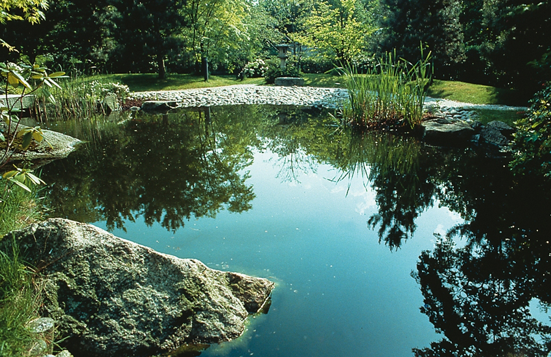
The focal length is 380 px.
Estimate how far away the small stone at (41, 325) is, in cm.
211.9
